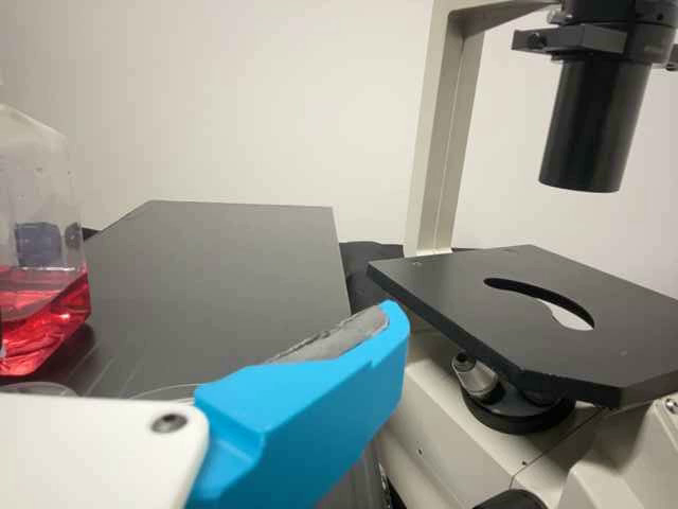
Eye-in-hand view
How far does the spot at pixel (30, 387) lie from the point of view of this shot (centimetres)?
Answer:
23.3 centimetres
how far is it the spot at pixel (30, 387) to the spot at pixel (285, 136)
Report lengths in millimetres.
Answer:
690 millimetres
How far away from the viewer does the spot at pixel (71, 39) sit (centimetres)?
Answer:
80.3 centimetres
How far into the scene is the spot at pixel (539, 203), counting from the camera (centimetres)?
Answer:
91.2 centimetres
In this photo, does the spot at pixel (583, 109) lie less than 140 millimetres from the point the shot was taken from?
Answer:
no
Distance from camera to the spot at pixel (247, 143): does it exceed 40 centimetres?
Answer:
yes
